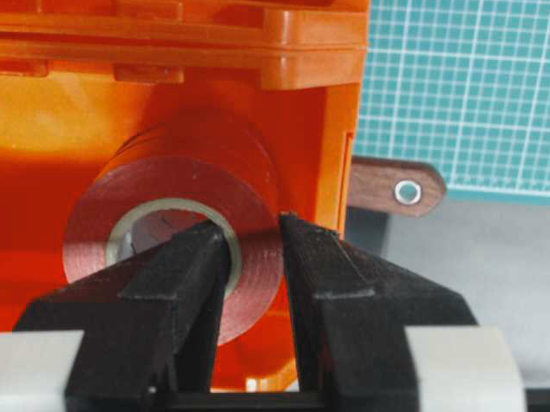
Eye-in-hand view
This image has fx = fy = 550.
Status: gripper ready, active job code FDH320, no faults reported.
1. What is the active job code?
FDH320
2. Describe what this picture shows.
A black and white gripper is at a roll of tape inside an orange plastic container, with a wooden handle and a teal grid mat off to the right.
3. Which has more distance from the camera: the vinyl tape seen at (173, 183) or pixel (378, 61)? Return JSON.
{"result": "pixel (378, 61)"}
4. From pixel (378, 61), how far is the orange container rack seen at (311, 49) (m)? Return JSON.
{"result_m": 0.287}
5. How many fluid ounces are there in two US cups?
Two US cups hold 16 US fluid ounces.
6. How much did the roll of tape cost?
Can't tell from the photo.
